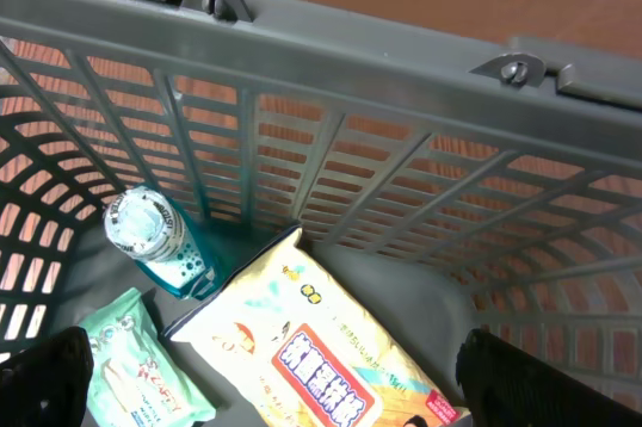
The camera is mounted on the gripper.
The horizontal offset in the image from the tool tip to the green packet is 0.097 m to the left.
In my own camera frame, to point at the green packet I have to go down.
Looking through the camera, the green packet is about 0.294 m away.
